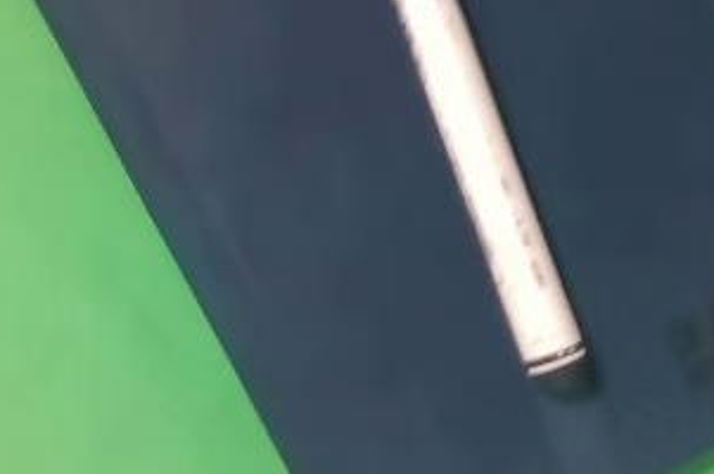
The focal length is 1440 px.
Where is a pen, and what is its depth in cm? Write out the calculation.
Position in the image: (466, 176)
Edges: (435, 123), (498, 101)
Span in pixels = √((498 - 435)² + (123 - 101)²) = 67 px
Physical span ≈ 1.7 cm
Depth = focal length × physical span / span in pixels = 1440 × 1.7 / 67 = 36.5 cm
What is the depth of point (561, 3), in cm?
37.9
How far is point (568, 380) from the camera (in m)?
0.37
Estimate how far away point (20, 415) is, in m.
0.38
